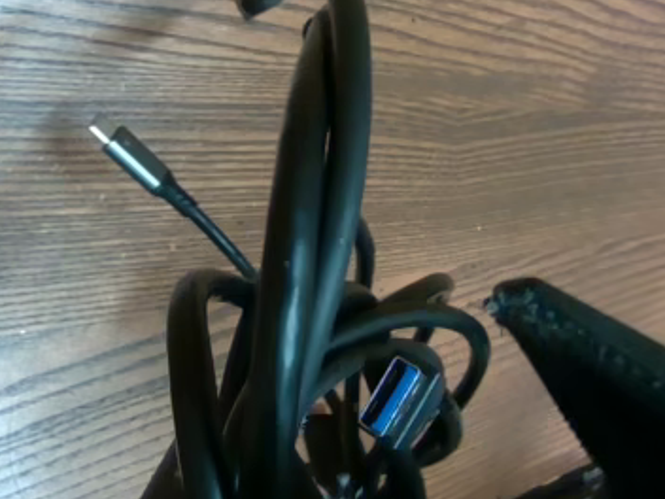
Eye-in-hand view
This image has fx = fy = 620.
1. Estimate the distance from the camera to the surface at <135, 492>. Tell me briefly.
Estimated at 27.7 cm.
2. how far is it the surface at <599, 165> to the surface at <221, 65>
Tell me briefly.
I'd say 29.0 cm.
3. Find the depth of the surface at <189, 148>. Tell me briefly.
Maybe 24.6 cm.
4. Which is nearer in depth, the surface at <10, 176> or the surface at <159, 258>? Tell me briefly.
The surface at <10, 176> is in front.
